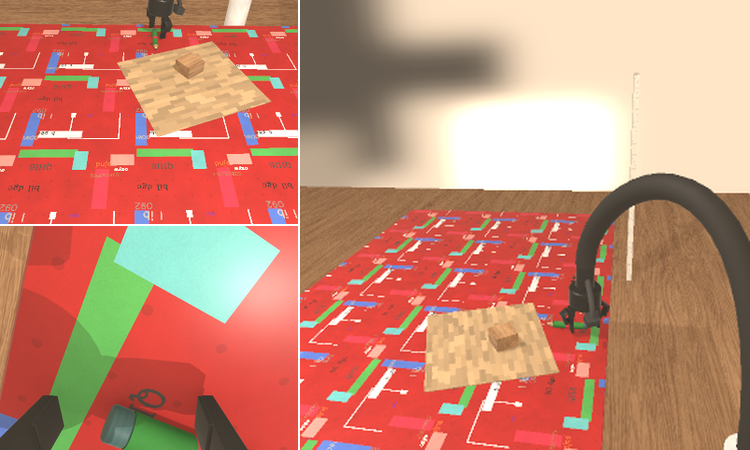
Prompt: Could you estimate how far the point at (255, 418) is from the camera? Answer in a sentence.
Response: The point at (255, 418) sits about 88 mm away.

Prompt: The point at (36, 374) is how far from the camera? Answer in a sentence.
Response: I'd say 80 mm.

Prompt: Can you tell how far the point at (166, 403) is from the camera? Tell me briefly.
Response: 86 mm or so.

